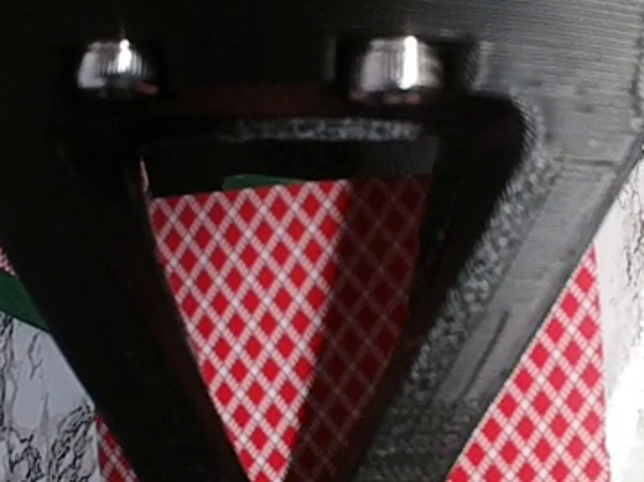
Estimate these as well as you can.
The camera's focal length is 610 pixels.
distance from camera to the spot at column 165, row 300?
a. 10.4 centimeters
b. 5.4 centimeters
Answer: b
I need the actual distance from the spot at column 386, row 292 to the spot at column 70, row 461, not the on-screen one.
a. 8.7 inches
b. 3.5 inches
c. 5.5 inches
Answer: a
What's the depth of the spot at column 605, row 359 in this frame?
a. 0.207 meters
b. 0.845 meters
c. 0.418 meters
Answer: a
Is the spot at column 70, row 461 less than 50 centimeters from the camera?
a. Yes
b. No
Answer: a
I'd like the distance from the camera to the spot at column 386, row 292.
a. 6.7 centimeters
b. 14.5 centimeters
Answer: a
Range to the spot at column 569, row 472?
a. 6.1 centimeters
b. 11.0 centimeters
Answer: a
